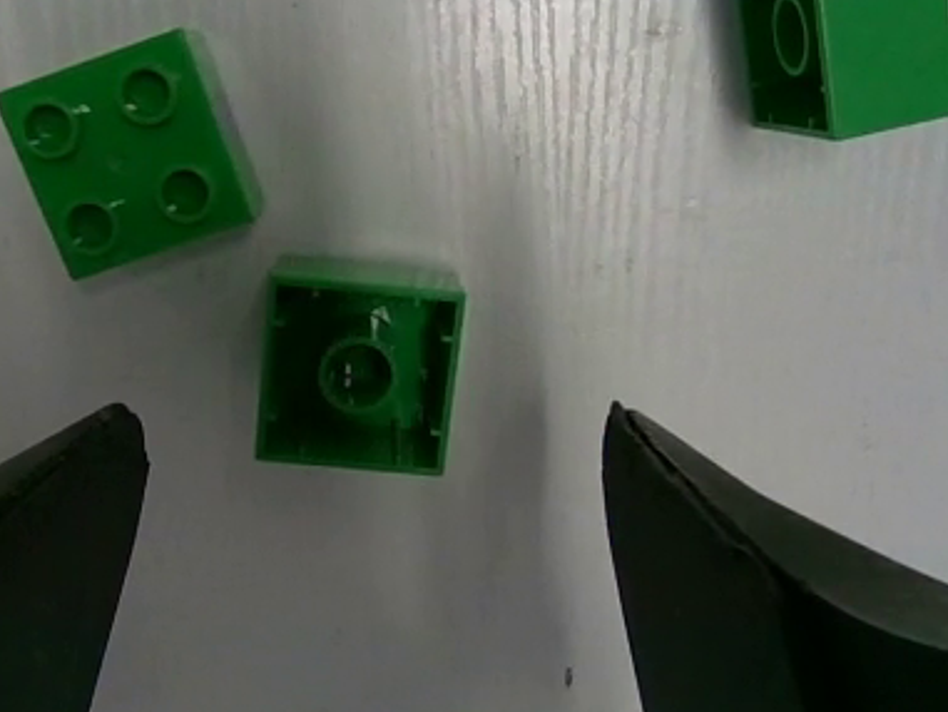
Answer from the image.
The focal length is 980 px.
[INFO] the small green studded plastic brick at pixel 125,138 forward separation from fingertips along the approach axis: 1.4 inches
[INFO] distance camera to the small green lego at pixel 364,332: 6.2 inches
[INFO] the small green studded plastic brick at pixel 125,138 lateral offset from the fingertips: left 1.5 inches
